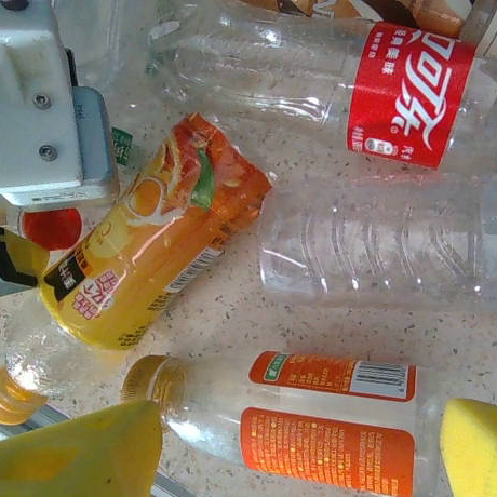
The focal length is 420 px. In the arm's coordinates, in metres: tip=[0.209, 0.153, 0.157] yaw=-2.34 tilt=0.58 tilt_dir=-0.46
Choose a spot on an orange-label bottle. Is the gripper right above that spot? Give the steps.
Orange-label bottle: at (325, 427)
Spot straight below the gripper: (344, 355)
Error right in the image ≈ -0.007 m
Error up in the image ≈ -0.027 m
Image right, in the arm's axes = (cos(yaw), sin(yaw)) = (cos(-2.34), sin(-2.34)) = (-0.696, -0.718)
Image up, in the arm's axes = (-sin(yaw), cos(yaw)) = (0.718, -0.696)
Move = error right × image right + error up × image up = -0.007 × (-0.696, -0.718) + (-0.027) × (0.718, -0.696) = (-0.015, 0.024) m
New position = tip + move = (0.209, 0.153) + (-0.015, 0.024) = (0.194, 0.177) m
Distance to move = √((-0.015)² + 0.024²) = 0.028 m
Lined up (within 0.02 m)? 0.028 ≥ 0.02, so no
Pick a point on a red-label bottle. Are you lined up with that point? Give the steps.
Red-label bottle: at (411, 92)
Spot straight below the gripper: (344, 355)
Error right in the image ≈ 0.032 m
Error up in the image ≈ 0.113 m
Image right, in the arm's axes = (cos(yaw), sin(yaw)) = (cos(-2.34), sin(-2.34)) = (-0.696, -0.718)
Image up, in the arm's axes = (-sin(yaw), cos(yaw)) = (0.718, -0.696)
Move = error right × image right + error up × image up = 0.032 × (-0.696, -0.718) + 0.113 × (0.718, -0.696) = (0.059, -0.102) m
New position = tip + move = (0.209, 0.153) + (0.059, -0.102) = (0.268, 0.051) m
Distance to move = √(0.059² + (-0.102)²) = 0.118 m
Lined up (within 0.02 m)? 0.118 ≥ 0.02, so no
